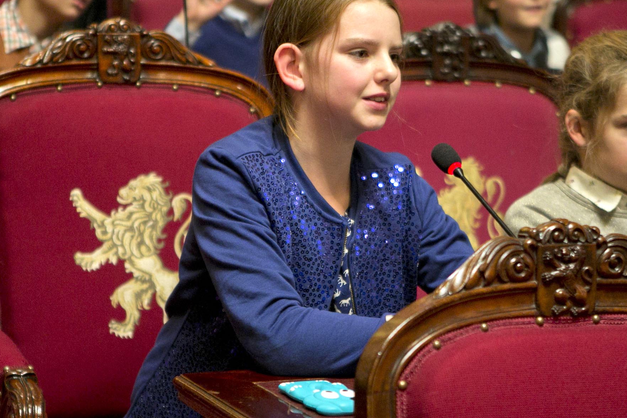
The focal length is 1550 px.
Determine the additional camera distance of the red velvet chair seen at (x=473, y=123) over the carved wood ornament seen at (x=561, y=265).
The gap is 0.94 metres.

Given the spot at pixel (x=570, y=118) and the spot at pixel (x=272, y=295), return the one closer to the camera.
The spot at pixel (x=272, y=295) is the nearer one.

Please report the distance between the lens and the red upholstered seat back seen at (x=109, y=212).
Somewhere near 2.76 metres.

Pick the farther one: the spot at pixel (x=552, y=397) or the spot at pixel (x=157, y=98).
The spot at pixel (x=157, y=98), it's more distant.

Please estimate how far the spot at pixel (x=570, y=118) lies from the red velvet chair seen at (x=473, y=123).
~0.26 metres

